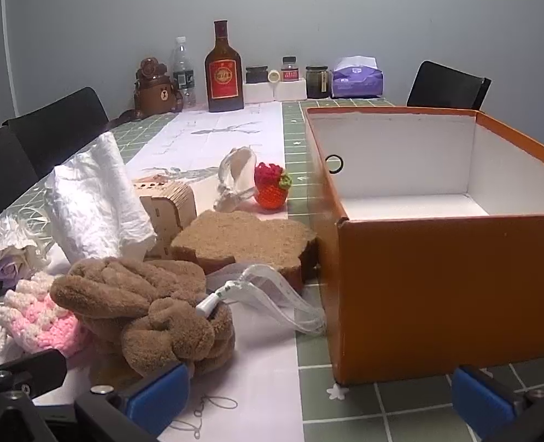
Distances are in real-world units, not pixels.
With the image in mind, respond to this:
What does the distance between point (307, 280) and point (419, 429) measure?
16.2 centimetres

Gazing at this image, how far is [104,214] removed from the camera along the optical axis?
1.093ft

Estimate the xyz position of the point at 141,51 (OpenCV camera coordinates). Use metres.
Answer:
(-0.404, -0.518, 1.127)

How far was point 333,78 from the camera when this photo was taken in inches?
43.30

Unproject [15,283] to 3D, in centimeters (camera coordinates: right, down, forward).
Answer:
(-27.5, 5.6, 37.0)

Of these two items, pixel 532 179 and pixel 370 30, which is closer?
pixel 532 179

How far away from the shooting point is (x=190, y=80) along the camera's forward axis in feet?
3.75

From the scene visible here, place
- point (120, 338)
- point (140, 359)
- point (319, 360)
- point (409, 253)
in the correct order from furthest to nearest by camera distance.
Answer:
1. point (319, 360)
2. point (120, 338)
3. point (140, 359)
4. point (409, 253)

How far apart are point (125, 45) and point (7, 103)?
1.602 ft

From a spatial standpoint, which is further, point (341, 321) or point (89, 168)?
point (89, 168)

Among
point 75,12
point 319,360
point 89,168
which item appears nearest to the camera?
point 319,360

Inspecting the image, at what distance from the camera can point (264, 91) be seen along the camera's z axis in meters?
1.10

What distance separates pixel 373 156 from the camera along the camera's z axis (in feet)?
1.51

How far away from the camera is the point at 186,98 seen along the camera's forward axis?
114.4 centimetres

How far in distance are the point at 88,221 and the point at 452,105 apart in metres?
0.72

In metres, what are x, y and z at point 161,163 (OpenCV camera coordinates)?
(-0.192, -0.101, 0.685)

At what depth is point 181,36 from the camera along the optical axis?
3.598 ft

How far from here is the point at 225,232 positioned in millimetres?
348

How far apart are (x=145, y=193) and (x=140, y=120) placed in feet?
2.64

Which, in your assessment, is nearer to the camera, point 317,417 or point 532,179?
point 317,417

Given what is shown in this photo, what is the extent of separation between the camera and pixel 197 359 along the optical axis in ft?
0.73

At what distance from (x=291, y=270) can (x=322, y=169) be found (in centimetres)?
8.7

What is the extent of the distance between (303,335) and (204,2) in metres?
1.09
